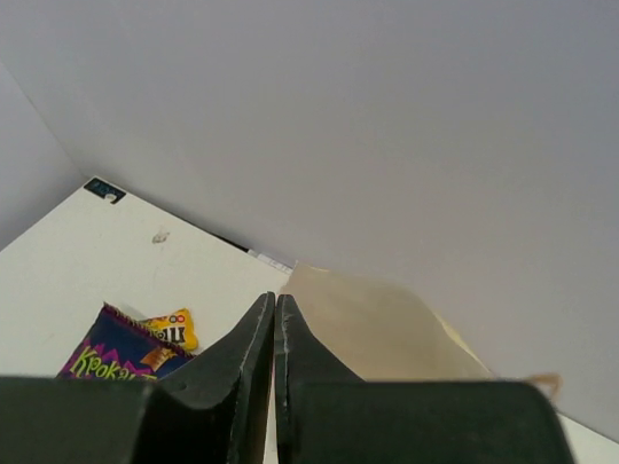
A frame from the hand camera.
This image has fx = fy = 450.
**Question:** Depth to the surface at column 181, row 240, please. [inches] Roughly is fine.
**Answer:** About 30in from the camera.

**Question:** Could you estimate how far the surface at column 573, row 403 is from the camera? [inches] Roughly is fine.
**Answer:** About 20in.

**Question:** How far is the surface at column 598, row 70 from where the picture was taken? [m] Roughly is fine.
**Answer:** 0.27m, roughly.

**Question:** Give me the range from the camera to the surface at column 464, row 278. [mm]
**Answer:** The surface at column 464, row 278 sits about 471mm away.

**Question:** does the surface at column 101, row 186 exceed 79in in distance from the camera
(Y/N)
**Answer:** N.

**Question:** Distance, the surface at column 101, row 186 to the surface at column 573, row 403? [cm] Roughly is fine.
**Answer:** ~88cm

